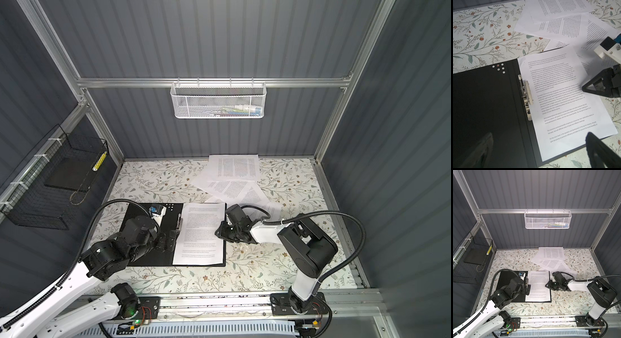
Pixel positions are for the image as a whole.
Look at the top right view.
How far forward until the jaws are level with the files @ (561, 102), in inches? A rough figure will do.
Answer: 7 inches.
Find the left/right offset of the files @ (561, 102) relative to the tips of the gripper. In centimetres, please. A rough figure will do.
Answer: Right by 7 centimetres.
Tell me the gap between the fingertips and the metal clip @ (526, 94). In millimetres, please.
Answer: 198 millimetres.
